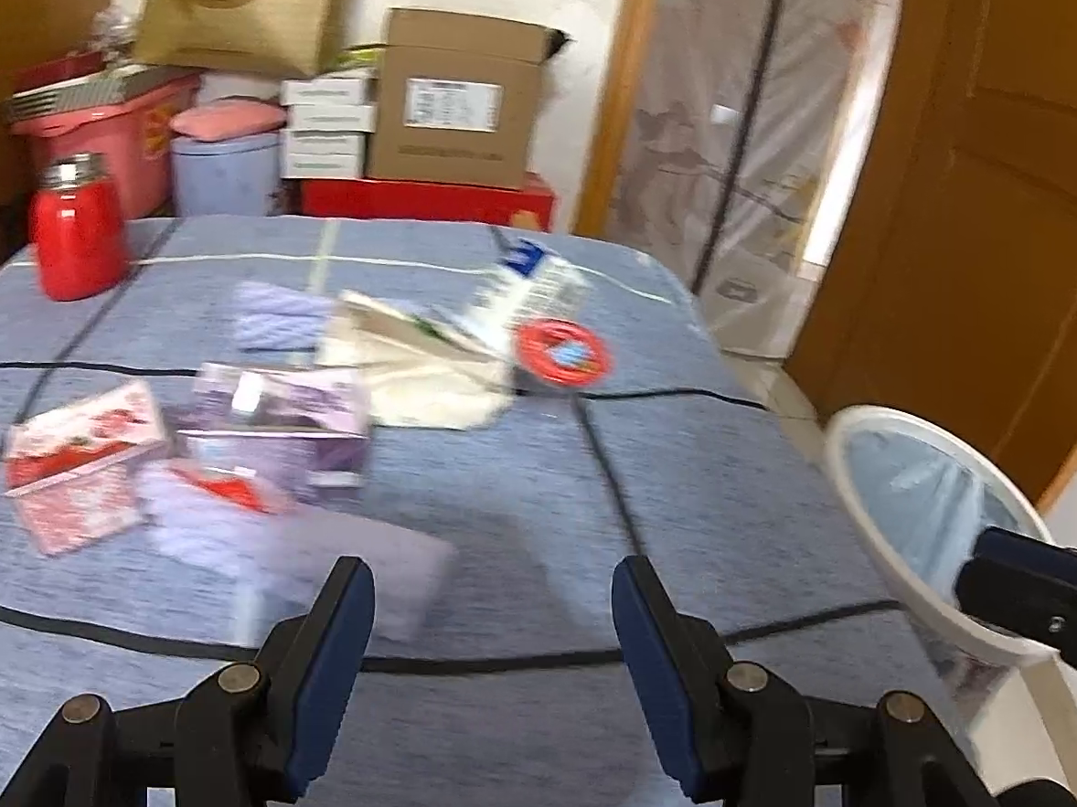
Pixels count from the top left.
The pink tub located at (93,140) sits toward which compass direction, west or east, if this photo was taken with the camera level and looking south? East.
If a radar at the camera scanned the scene, which of the white wrapper or the red-and-white packet located at (78,467) would give the shorter echo delay? The red-and-white packet.
If a printed copy of the photo were rotated by 180 degrees once, where would the red jar be, left or right? Right.
Switching this landscape shot to portrait by rotating it 90 degrees to the right, is the white wrapper below or above the red-and-white packet located at (78,467)? Below.
If they were exactly equal in size, which would fill more of the frame: the red-and-white packet located at (78,467) or the red round lid? The red-and-white packet.
Swinging the camera left or right: which one points it more at the red-and-white packet located at (78,467)? Left.
